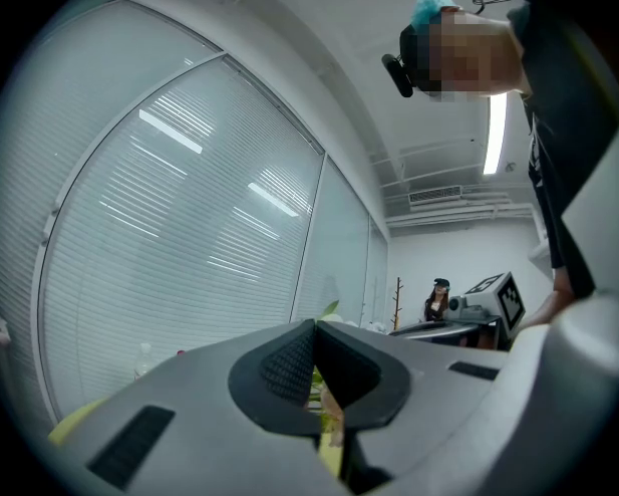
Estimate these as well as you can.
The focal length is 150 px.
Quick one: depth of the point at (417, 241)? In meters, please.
2.507
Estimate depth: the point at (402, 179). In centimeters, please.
211.0
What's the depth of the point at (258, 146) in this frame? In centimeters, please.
73.3
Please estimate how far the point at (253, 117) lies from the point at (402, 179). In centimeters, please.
235.9
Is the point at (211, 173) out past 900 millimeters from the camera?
No.
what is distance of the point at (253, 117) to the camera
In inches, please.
27.6
